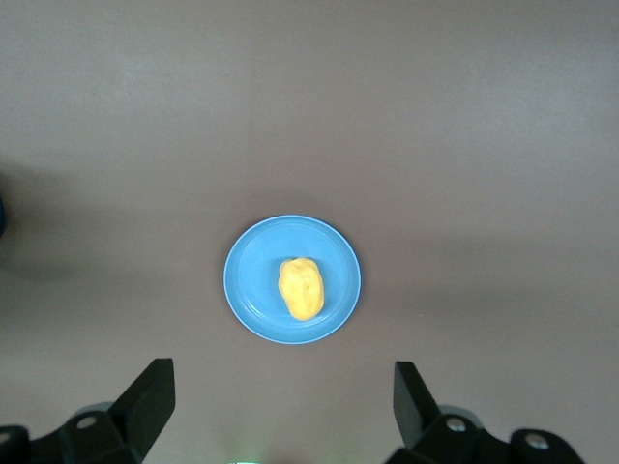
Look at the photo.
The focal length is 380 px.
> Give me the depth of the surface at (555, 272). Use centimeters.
55.5 centimetres
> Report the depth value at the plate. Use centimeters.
56.0 centimetres
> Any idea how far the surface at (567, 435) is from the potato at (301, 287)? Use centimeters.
51.8 centimetres
